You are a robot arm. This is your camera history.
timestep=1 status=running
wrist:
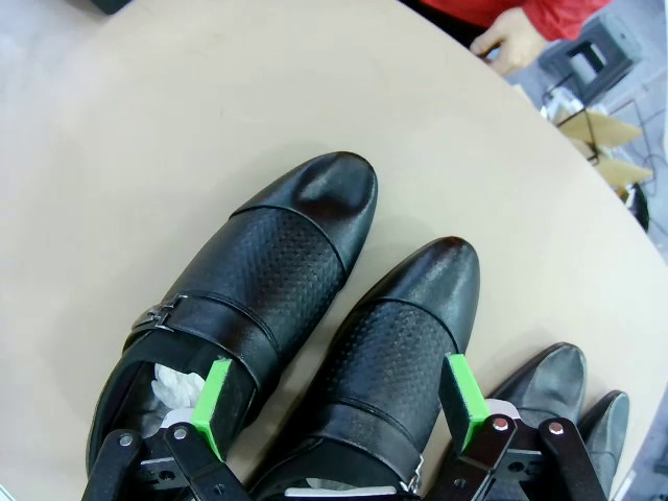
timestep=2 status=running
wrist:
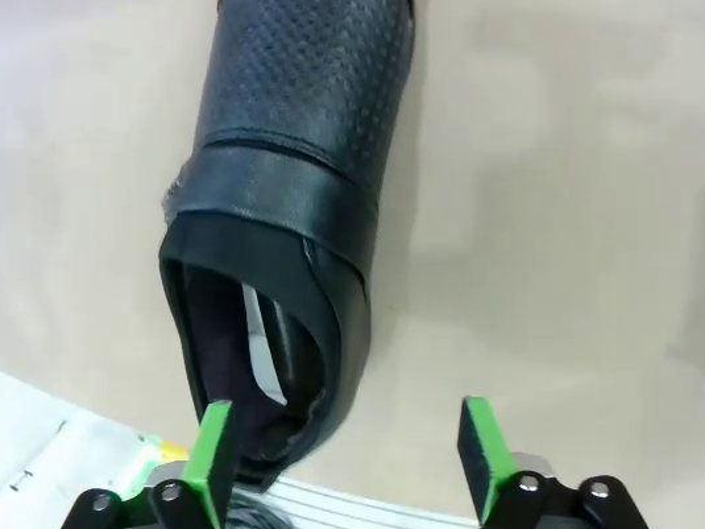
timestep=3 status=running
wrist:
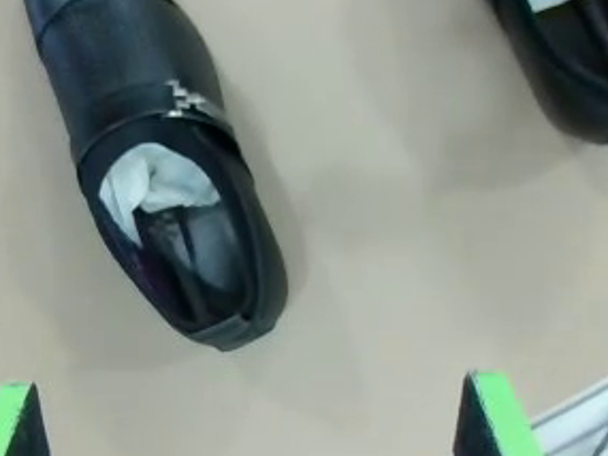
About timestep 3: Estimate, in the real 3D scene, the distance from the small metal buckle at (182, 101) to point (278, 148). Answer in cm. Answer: 9.0cm
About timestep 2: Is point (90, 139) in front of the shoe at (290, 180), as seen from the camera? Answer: No
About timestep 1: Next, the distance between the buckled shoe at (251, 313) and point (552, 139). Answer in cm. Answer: 32.8cm
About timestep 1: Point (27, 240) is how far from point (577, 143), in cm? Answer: 151.4cm
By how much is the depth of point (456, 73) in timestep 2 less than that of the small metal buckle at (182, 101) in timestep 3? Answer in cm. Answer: 19.3cm
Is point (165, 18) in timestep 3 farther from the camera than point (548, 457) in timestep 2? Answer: Yes
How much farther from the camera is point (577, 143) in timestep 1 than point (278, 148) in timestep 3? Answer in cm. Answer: 69.2cm
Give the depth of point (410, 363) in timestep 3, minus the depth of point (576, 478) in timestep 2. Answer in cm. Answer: 21.7cm
